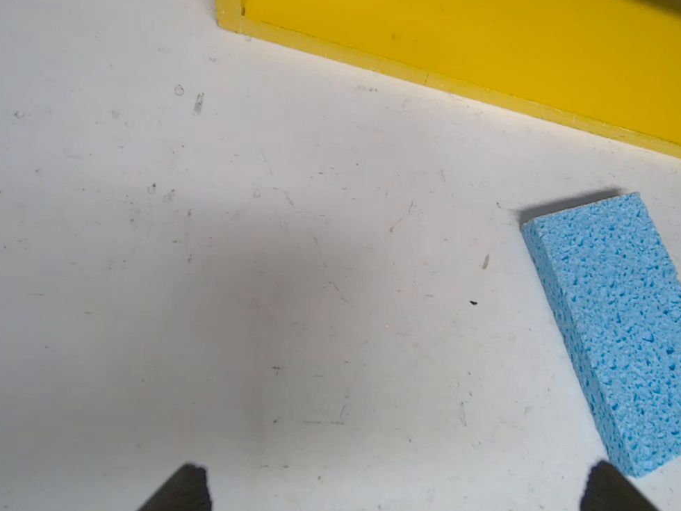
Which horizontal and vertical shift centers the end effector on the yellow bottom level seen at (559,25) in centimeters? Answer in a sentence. Depth aside, aligning with the yellow bottom level seen at (559,25) needs a move of 10.6 cm right and 5.5 cm up.
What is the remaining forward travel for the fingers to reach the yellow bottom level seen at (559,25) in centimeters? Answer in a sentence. Depth-wise, along the approach, the yellow bottom level seen at (559,25) lies in front of the fingers by 25.4 cm.
